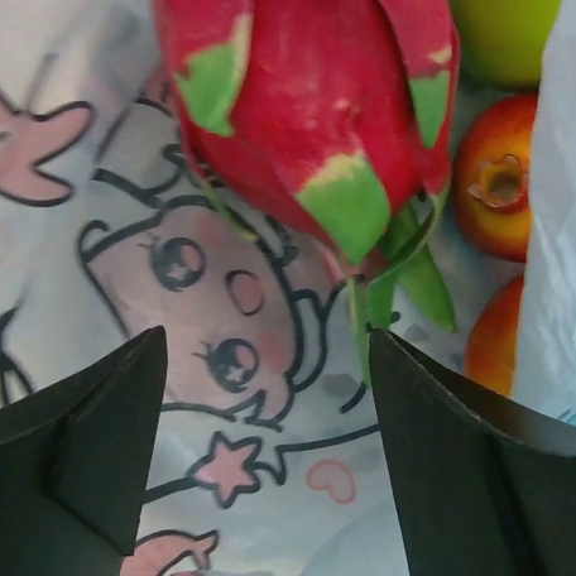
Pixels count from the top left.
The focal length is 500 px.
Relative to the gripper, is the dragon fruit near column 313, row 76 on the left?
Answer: No
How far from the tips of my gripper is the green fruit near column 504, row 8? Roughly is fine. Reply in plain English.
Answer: Distance from the claw tips to the green fruit near column 504, row 8 is estimated at 145 millimeters.
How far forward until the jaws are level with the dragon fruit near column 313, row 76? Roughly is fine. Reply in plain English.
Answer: The remaining forward travel before the fingers are even with the dragon fruit near column 313, row 76 is 40 millimeters.
